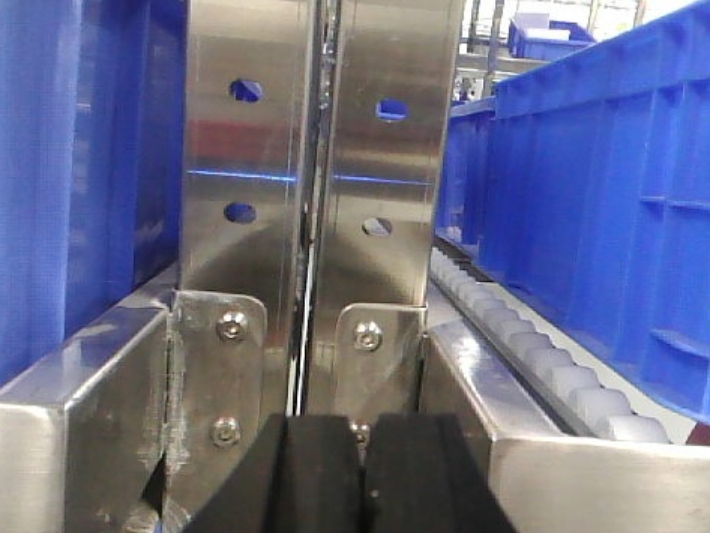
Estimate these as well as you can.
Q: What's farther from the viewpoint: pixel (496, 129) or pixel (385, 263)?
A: pixel (496, 129)
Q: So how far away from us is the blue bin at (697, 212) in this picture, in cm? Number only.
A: 27.8
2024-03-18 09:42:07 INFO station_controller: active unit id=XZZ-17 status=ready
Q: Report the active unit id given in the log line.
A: The active unit id is XZZ-17.
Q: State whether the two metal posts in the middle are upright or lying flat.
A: Upright
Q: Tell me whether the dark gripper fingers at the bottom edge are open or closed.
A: The gripper looks closed, with its two dark fingers almost touching.
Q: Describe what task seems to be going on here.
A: The task isn't clear, but the gripper is facing a metal rack that holds blue plastic bins, and it isn't visibly holding anything.
